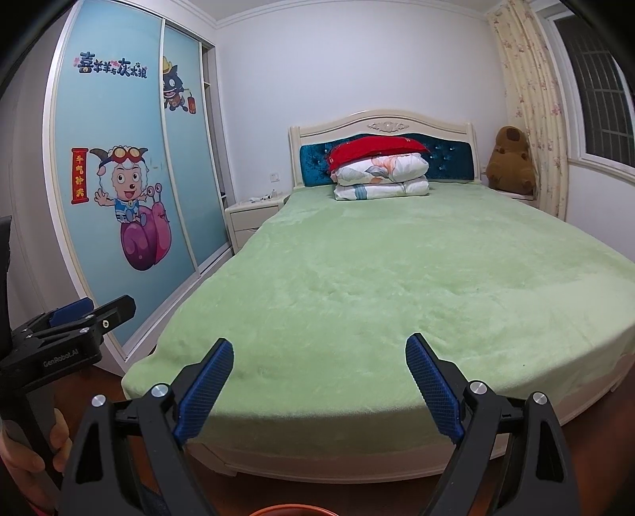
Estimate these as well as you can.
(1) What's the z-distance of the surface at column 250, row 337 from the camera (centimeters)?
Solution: 41.8
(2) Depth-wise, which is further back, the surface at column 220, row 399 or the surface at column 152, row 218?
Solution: surface at column 152, row 218
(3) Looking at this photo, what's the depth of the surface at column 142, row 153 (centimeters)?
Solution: 103.3
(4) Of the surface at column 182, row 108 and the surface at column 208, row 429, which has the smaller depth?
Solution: surface at column 208, row 429
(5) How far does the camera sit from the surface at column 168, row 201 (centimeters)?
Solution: 134.6
